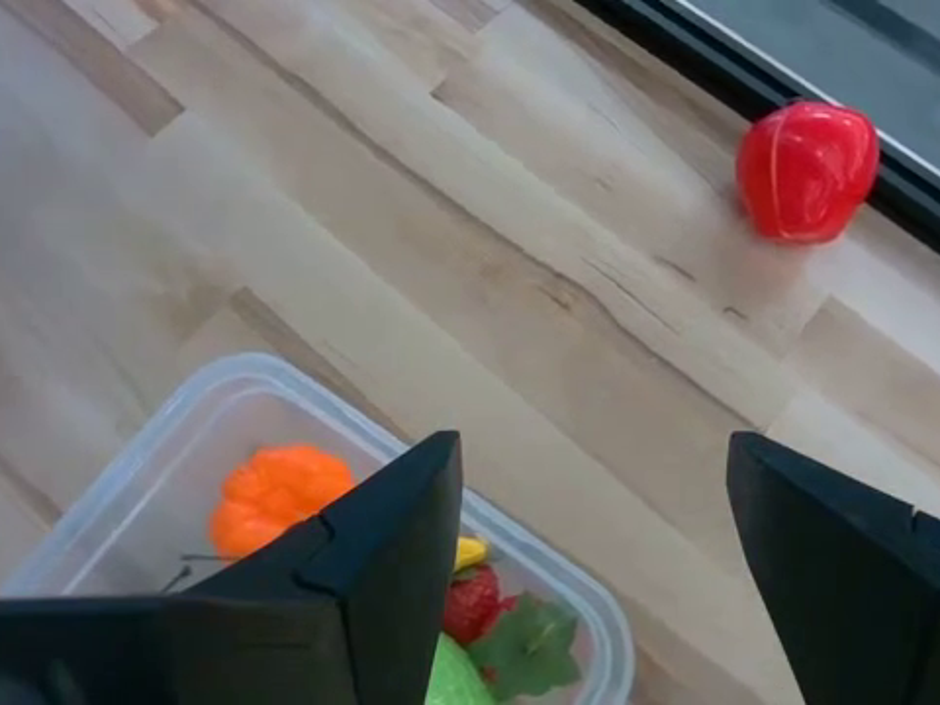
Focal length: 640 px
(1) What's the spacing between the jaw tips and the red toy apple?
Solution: 209 mm.
